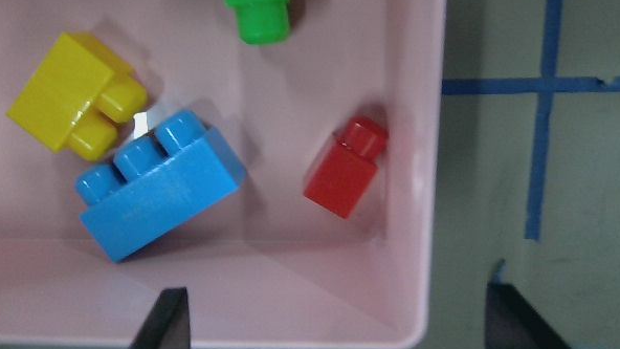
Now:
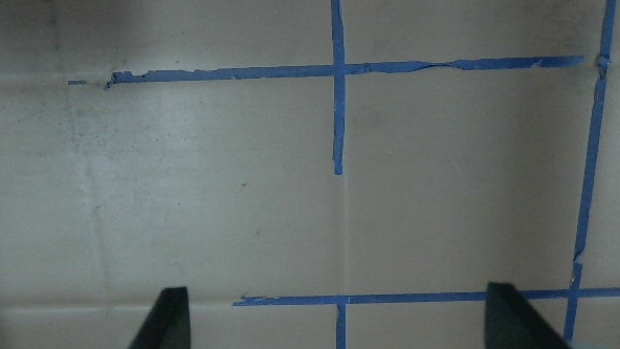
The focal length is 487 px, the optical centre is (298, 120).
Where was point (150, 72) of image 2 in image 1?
out of view
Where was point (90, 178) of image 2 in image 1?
out of view
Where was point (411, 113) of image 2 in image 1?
out of view
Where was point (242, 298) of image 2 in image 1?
out of view
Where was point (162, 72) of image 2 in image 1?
out of view
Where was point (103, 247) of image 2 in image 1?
out of view
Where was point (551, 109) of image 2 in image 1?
out of view
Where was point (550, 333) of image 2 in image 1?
on the gripper
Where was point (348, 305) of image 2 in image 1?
out of view
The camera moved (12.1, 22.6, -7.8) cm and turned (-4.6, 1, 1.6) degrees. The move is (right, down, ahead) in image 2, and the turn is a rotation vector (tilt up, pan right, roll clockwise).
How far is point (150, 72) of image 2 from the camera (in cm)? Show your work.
Match in image 1: out of view, so can't triangulate
Depth ≈ 44.8 cm
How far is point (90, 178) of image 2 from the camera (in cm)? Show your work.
Match in image 1: out of view, so can't triangulate
Depth ≈ 47.6 cm
